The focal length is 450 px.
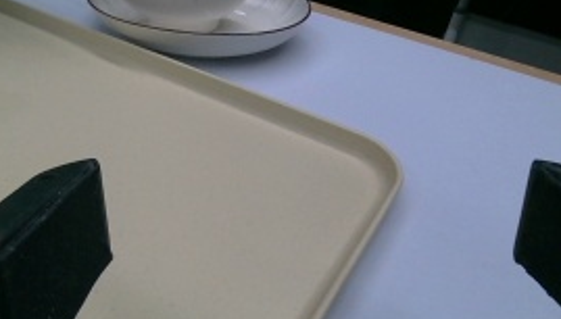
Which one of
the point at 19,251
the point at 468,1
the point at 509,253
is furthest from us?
the point at 468,1

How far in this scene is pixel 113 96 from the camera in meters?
0.274

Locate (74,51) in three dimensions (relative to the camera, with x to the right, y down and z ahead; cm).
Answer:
(-14.7, -7.7, 31.8)

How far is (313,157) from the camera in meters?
0.246

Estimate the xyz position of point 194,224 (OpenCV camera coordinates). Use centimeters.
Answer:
(-3.7, 2.8, 19.7)

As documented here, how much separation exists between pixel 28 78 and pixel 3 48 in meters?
0.051

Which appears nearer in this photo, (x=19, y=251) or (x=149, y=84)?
(x=19, y=251)

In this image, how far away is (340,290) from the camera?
0.182 metres

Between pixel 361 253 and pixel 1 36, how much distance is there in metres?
0.303

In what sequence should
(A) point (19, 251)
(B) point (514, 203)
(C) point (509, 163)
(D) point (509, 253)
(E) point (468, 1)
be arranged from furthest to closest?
(E) point (468, 1) > (C) point (509, 163) > (B) point (514, 203) > (D) point (509, 253) > (A) point (19, 251)

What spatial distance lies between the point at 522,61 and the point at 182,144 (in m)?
1.599

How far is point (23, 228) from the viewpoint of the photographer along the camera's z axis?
64 millimetres

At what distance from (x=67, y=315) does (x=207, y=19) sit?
291 millimetres

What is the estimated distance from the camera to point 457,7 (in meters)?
1.546

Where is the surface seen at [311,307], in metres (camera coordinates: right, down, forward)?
(0.011, 0.055, 0.167)

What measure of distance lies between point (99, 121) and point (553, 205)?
22.9cm

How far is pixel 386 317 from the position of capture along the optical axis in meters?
0.174

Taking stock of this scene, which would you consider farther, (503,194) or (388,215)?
(503,194)

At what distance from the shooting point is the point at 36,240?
0.213 ft

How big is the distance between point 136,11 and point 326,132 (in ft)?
0.642

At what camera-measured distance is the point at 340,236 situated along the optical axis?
20.1 centimetres

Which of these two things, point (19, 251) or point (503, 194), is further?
point (503, 194)

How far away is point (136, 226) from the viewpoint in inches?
7.59
